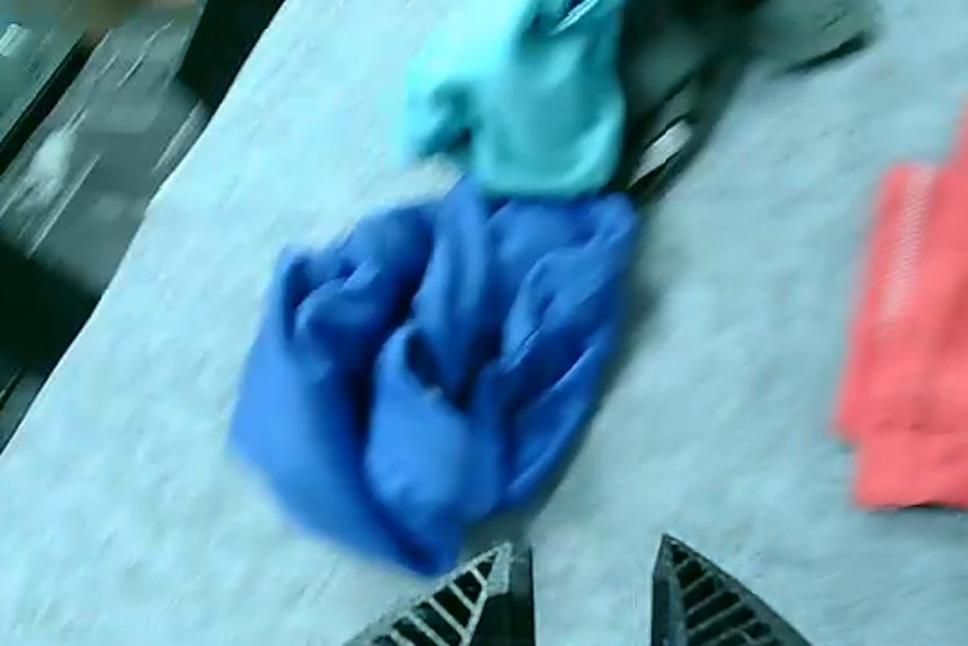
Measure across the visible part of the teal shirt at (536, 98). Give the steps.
Actual span ≈ 8.9 cm
Opposite edges: (406, 96), (625, 100)
Span in pixels = √((625 - 406)² + (100 - 96)²) = 219 px
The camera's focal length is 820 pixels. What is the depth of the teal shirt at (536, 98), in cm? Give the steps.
Distance from the camera = focal length × actual span / span in pixels = 820 × 8.9 / 219 = 33.3 cm
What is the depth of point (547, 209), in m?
0.33
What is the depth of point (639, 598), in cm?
29.1
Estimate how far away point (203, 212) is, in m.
0.52
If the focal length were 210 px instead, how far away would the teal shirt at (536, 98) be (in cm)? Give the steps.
Distance from the camera = focal length × actual span / span in pixels = 210 × 8.9 / 219 = 8.5 cm
